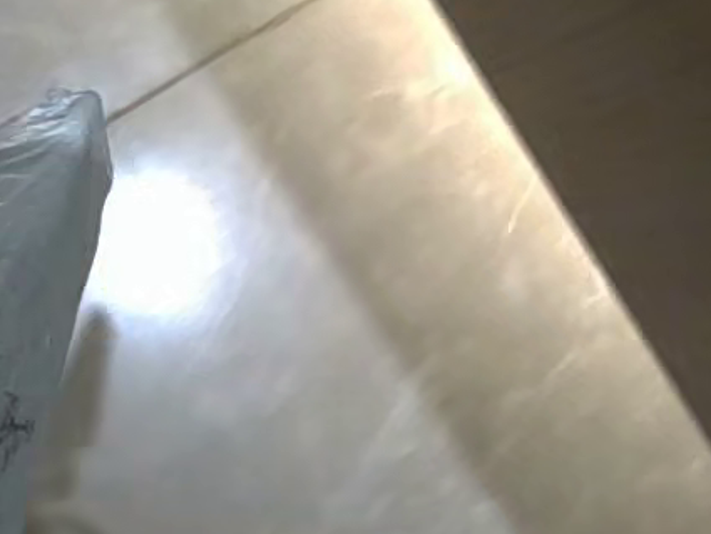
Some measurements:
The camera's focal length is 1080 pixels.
The point at column 686, row 191 vs the point at column 221, row 233: is the first one nearer the camera? (yes/no)
yes
The point at column 355, row 226 vs the point at column 688, row 14: is the first one nearer the camera? (yes/no)
no
Estimate, in the real 3D scene, the distance from the point at column 355, row 226 to the point at column 111, row 421. In centimetres, please.
20.2
For this image, determine the depth of the point at column 588, row 503. In centimetres, please.
78.6
distance from camera to the point at column 581, row 426 in centimetres?
78.6
